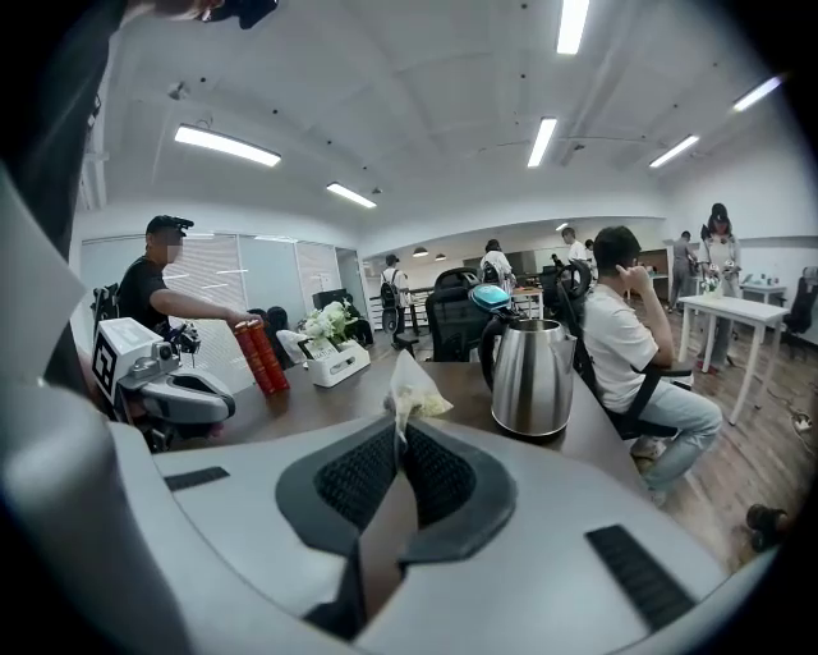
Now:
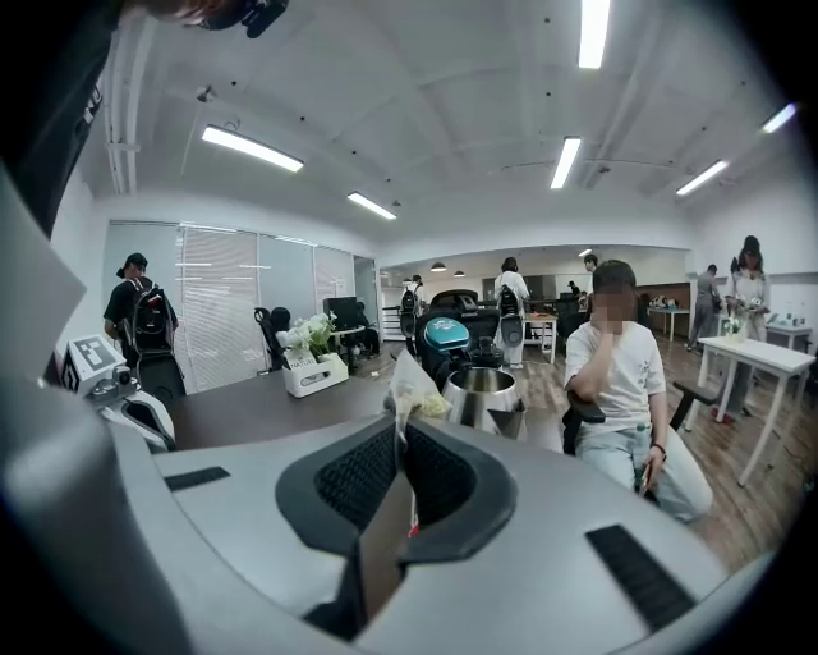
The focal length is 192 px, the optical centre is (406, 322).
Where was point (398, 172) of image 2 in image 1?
[374, 159]
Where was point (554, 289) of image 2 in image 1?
[533, 264]
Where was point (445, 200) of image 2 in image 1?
[423, 184]
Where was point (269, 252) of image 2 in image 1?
[249, 253]
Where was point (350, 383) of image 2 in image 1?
[373, 367]
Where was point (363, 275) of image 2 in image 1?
[346, 267]
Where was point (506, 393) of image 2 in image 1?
[557, 331]
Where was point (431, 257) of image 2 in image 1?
[412, 243]
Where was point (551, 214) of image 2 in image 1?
[528, 192]
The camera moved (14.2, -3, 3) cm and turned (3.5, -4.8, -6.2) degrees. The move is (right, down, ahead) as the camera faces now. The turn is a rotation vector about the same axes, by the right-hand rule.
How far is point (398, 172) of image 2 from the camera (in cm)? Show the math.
Match in image 1: (374, 159)
Lens distortion: too large to triangulate
Depth ≈ 323.0 cm
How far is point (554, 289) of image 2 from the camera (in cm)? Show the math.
Match in image 1: (533, 264)
Lens distortion: too large to triangulate
Depth ≈ 392.9 cm
